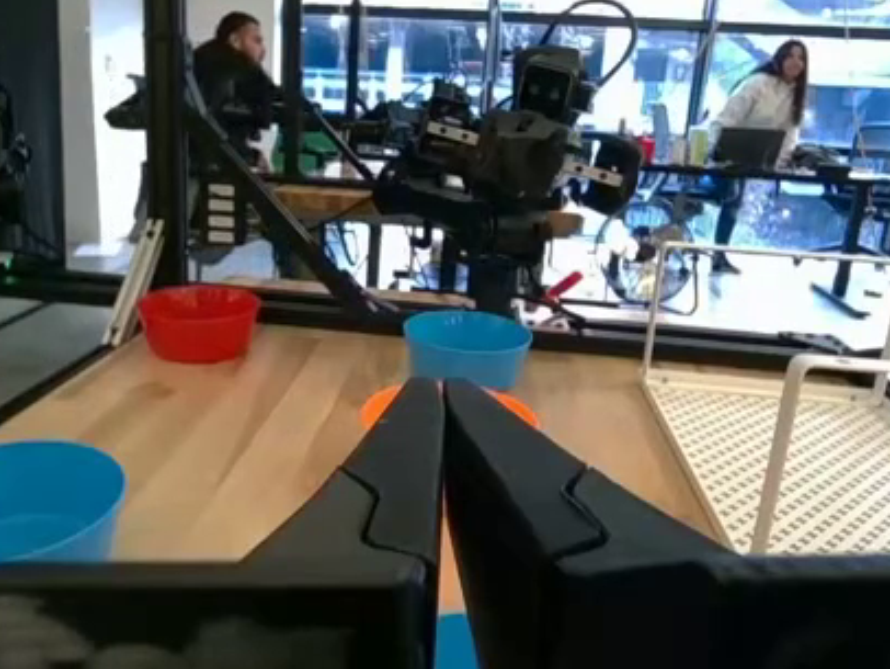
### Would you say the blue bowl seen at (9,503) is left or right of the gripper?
left

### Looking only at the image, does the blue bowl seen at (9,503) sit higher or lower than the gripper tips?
lower

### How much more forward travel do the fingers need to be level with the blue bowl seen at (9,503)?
24.2 centimetres

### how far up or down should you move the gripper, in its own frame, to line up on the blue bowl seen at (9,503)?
down 19.9 centimetres

